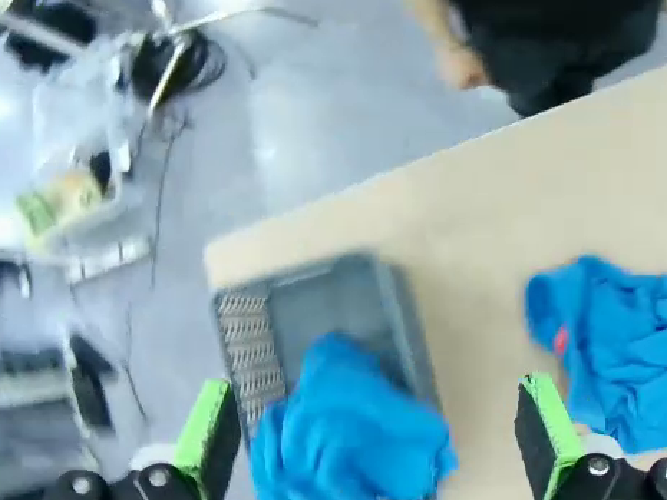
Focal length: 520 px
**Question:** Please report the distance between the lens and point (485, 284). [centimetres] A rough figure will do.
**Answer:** ~61 cm

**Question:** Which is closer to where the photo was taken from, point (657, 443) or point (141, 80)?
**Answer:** Point (657, 443)

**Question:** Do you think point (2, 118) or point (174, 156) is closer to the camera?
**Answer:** Point (174, 156)

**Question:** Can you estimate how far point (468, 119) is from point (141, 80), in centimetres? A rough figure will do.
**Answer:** ~132 cm

